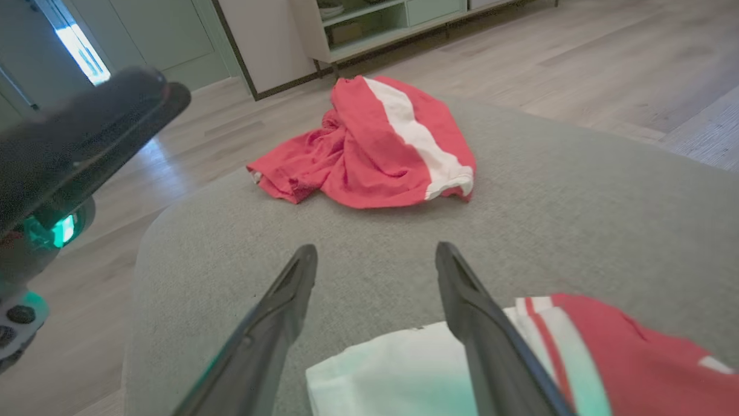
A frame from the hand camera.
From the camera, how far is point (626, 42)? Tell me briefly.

Somewhere near 58.2in.

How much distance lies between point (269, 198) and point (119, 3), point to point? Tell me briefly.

Estimated: 108.9in.

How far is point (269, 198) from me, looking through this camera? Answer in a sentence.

Its depth is about 12.5in.

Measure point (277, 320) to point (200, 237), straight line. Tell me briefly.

About 10.7in, straight-line.

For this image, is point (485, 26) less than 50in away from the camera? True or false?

false

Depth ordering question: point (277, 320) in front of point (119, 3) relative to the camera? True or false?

true

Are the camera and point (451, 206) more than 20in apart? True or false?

false

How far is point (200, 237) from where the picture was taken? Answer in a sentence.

Point (200, 237) sits about 12.0in away.

